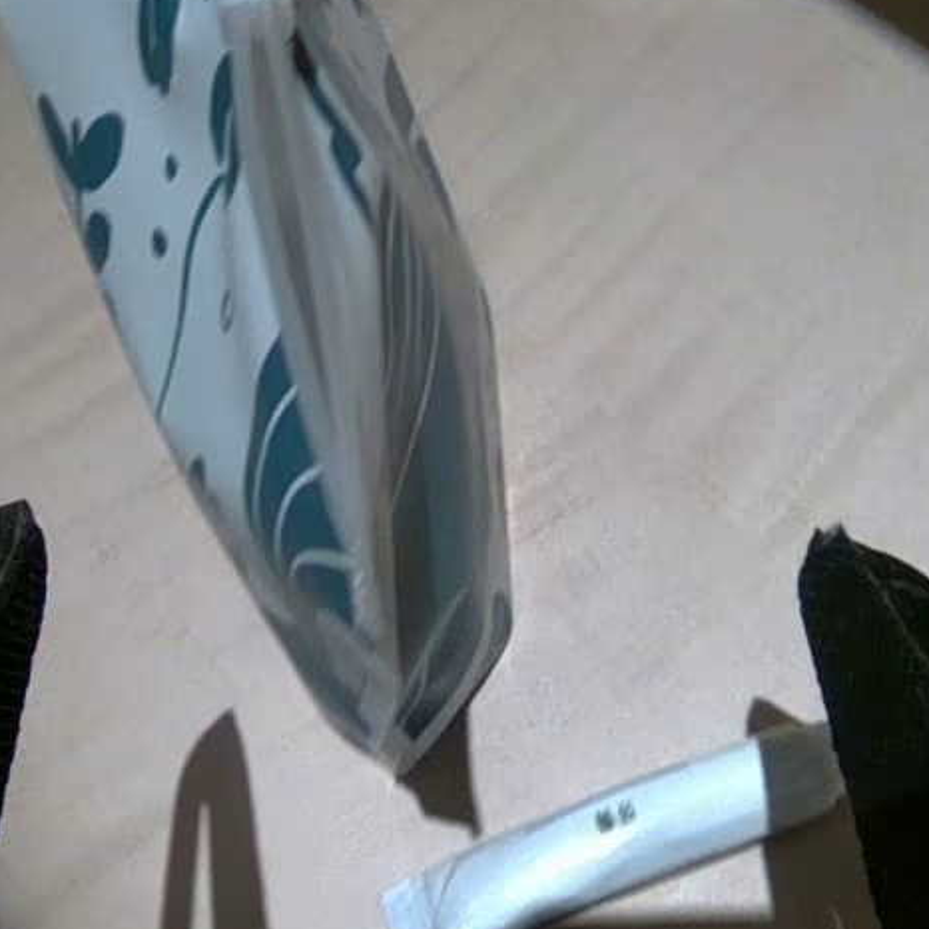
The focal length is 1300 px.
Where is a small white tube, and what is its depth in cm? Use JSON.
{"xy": [742, 794], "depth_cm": 16.7}
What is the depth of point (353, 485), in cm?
11.6
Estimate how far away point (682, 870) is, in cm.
17.4
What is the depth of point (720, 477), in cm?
19.4
